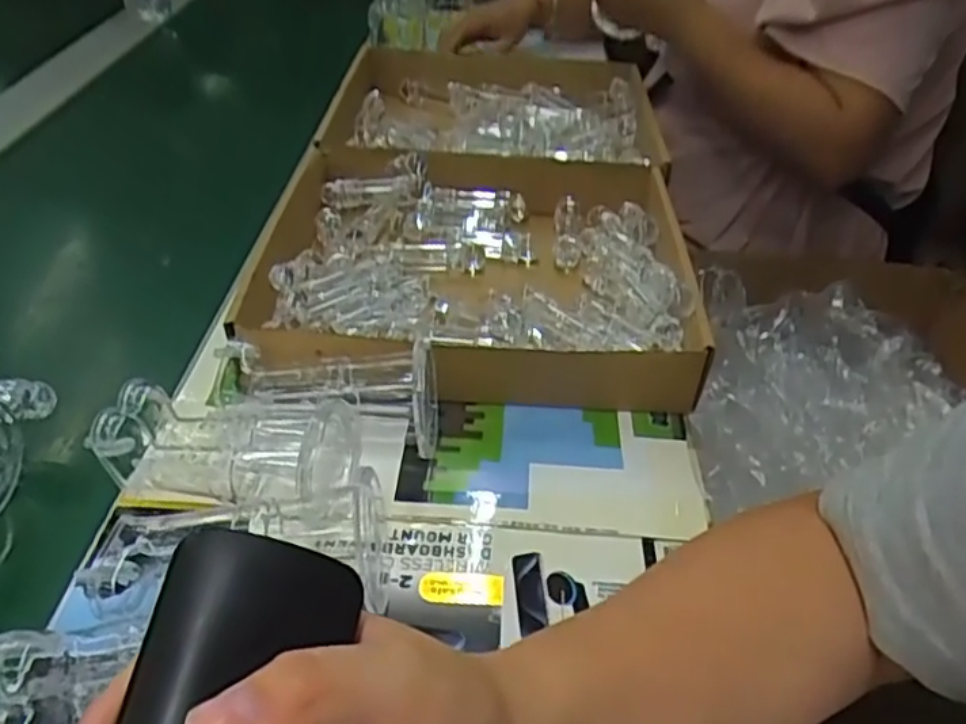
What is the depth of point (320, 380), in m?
0.443
